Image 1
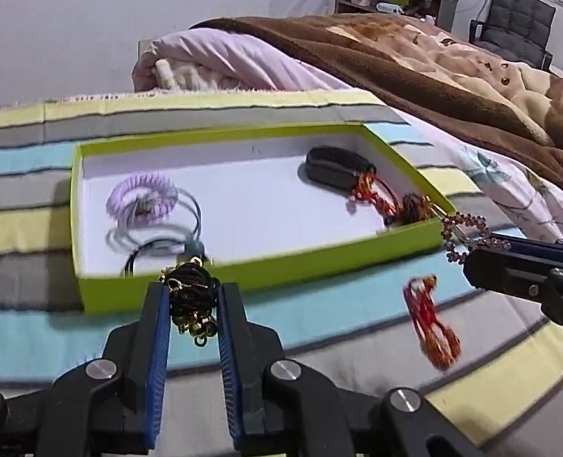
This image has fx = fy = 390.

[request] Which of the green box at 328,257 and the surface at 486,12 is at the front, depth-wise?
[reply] The green box at 328,257 is nearer.
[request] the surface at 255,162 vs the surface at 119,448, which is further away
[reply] The surface at 255,162.
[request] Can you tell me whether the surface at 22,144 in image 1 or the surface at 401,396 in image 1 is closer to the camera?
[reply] The surface at 401,396 in image 1, I think.
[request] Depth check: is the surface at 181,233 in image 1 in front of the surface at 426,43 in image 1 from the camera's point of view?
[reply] Yes.
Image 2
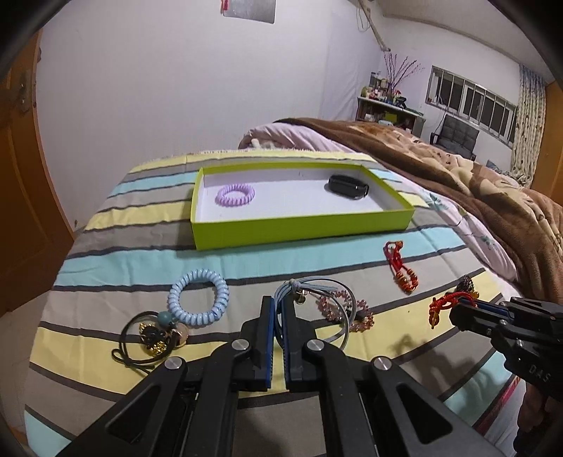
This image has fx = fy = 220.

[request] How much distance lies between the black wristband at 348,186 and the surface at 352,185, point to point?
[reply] roughly 0.7 centimeters
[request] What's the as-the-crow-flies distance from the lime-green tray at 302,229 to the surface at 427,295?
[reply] I get 15.6 centimeters.
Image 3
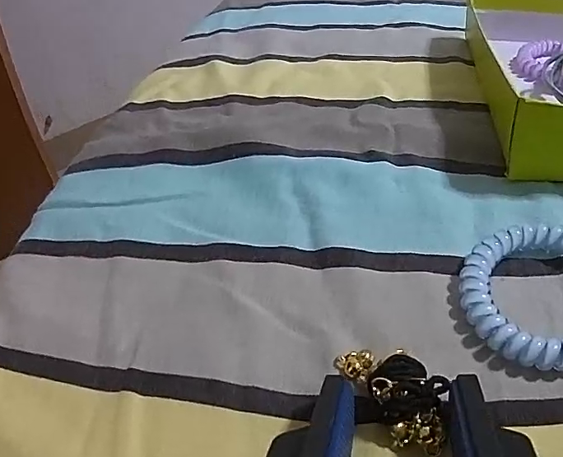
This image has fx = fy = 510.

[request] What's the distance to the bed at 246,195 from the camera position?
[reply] Looks like 19.3 centimeters.
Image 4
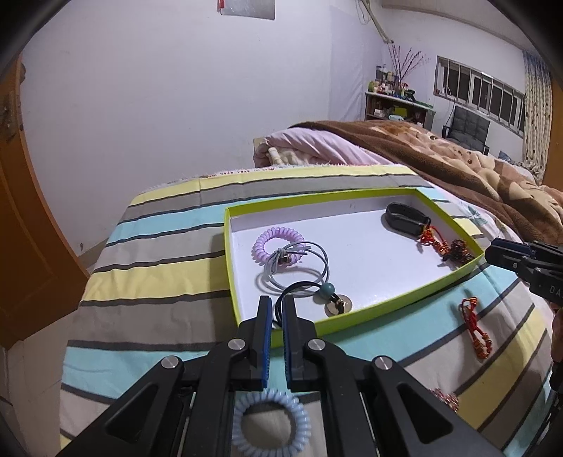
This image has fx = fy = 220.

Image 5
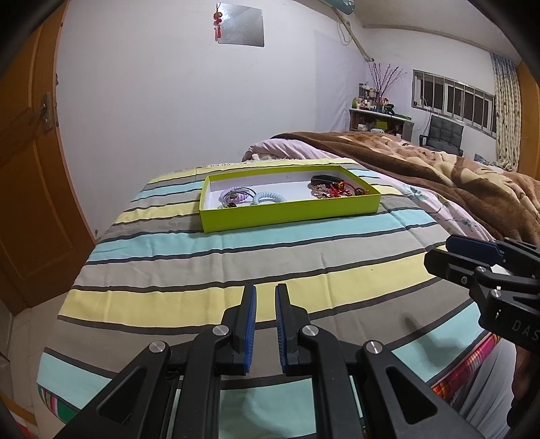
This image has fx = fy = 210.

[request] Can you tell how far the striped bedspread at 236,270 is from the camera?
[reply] Close to 22.0 centimeters.
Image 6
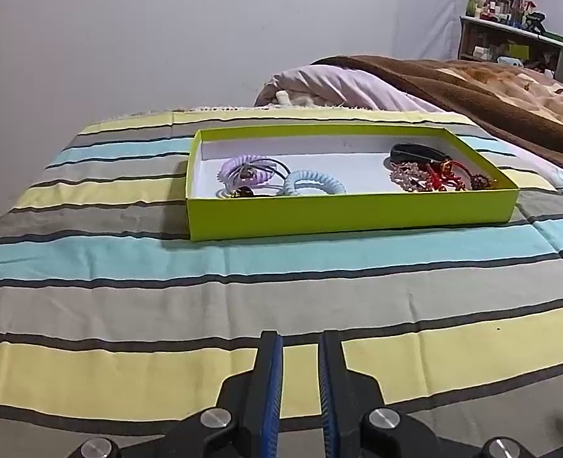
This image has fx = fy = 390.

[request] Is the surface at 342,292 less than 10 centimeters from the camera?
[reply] No.
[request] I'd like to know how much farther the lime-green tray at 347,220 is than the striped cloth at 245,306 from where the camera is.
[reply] Close to 5.8 centimeters.
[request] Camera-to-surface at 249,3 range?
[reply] Estimated at 132.5 centimeters.
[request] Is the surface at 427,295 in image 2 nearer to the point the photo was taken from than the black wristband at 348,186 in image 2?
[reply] Yes.
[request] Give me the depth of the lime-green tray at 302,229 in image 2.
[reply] Somewhere near 22.5 centimeters.
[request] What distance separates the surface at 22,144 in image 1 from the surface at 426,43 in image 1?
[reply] About 128.0 centimeters.
